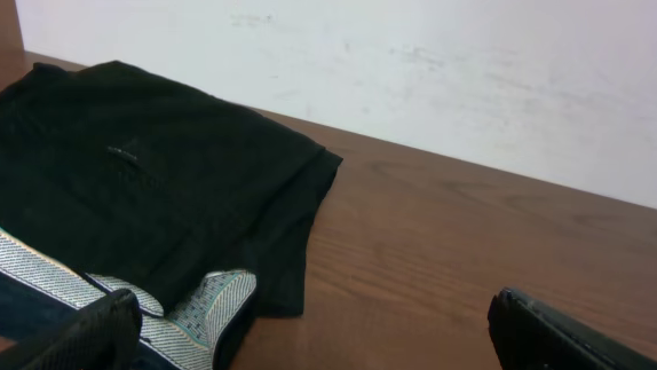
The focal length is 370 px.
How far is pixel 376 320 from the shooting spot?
306 mm

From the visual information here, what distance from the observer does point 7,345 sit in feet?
0.72

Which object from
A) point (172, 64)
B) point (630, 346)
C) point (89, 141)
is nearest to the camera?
point (89, 141)

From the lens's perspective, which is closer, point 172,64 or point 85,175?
point 85,175

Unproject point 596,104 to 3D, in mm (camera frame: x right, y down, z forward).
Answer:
(393, -118, 548)

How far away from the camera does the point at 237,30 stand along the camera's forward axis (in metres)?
0.54

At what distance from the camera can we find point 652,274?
0.46m

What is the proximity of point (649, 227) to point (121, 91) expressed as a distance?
73.5cm

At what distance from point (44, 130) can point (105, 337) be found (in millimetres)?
293

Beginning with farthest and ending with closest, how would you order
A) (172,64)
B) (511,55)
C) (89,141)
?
1. (172,64)
2. (511,55)
3. (89,141)

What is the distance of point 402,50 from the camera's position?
1.751 feet

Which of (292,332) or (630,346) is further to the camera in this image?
(630,346)

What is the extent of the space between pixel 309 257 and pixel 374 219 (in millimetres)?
106

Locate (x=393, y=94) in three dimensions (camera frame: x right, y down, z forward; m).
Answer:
(0.098, -0.138, 0.568)

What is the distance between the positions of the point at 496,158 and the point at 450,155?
2.87 inches

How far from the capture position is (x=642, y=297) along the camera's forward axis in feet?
1.37

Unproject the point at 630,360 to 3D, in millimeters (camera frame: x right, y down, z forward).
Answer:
(52, 30, 65)

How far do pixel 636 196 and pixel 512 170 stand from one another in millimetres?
209

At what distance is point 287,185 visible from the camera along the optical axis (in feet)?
1.11

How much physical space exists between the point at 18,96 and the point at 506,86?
0.59 m

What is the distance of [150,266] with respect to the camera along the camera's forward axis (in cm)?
22.0

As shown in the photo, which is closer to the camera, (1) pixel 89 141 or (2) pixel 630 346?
(1) pixel 89 141

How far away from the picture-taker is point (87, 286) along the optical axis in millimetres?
217
